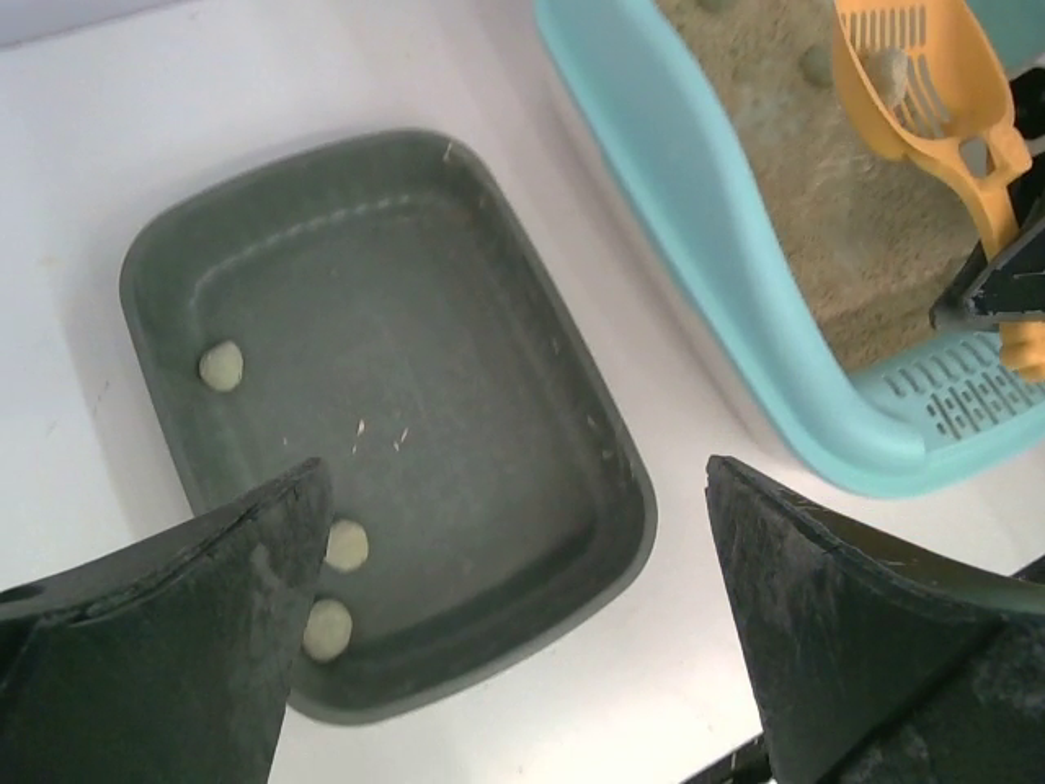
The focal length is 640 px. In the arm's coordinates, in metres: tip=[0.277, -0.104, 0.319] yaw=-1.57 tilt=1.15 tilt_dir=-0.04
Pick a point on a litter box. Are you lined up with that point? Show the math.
Litter box: at (908, 425)
Spot straight below the gripper: (483, 538)
Error right in the image ≈ 0.248 m
Error up in the image ≈ 0.059 m
Image right, in the arm's axes = (cos(yaw), sin(yaw)) = (cos(-1.57), sin(-1.57)) = (0.001, -1.000)
Image up, in the arm's axes = (-sin(yaw), cos(yaw)) = (1.000, 0.001)
Move = error right × image right + error up × image up = 0.248 × (0.001, -1.000) + 0.059 × (1.000, 0.001) = (0.059, -0.248) m
Target = tip + move = (0.277, -0.104) + (0.059, -0.248) = (0.336, -0.352) m
Distance to move = √(0.059² + (-0.248)²) = 0.255 m
Lined up (within 0.02 m)? 0.255 ≥ 0.02, so no
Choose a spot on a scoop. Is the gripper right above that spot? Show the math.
Scoop: at (956, 102)
Spot straight below the gripper: (483, 538)
Error right in the image ≈ 0.270 m
Error up in the image ≈ 0.242 m
Image right, in the arm's axes = (cos(yaw), sin(yaw)) = (cos(-1.57), sin(-1.57)) = (0.001, -1.000)
Image up, in the arm's axes = (-sin(yaw), cos(yaw)) = (1.000, 0.001)
Move = error right × image right + error up × image up = 0.270 × (0.001, -1.000) + 0.242 × (1.000, 0.001) = (0.242, -0.270) m
Target = tip + move = (0.277, -0.104) + (0.242, -0.270) = (0.519, -0.374) m
Distance to move = √(0.242² + (-0.270)²) = 0.363 m
Lined up (within 0.02 m)? 0.363 ≥ 0.02, so no
